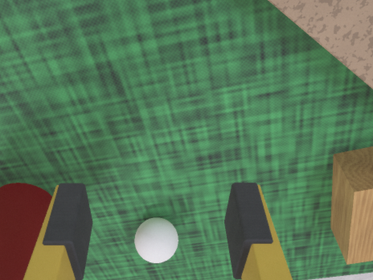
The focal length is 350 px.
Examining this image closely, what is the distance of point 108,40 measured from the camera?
216 millimetres

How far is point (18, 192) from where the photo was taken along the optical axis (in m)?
0.29

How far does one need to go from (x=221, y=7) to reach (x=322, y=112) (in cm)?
11.4

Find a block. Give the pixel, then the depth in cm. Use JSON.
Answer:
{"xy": [369, 203], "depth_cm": 27.2}

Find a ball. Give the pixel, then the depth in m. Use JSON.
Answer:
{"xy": [156, 239], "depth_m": 0.307}

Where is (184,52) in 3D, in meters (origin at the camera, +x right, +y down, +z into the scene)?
(-0.001, -0.057, 0.225)

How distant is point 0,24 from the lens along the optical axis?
0.673ft

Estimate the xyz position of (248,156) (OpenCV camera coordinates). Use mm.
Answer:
(51, 13, 290)

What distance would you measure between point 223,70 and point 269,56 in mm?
31

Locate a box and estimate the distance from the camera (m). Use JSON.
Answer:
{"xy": [353, 7], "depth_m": 0.184}

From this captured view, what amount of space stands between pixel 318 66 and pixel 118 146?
157 mm

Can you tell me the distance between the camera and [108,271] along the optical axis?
15.73 inches

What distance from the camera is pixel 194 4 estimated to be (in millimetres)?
205

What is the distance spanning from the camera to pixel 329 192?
1.067ft

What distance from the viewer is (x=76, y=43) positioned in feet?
0.71

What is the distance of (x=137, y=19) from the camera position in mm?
209
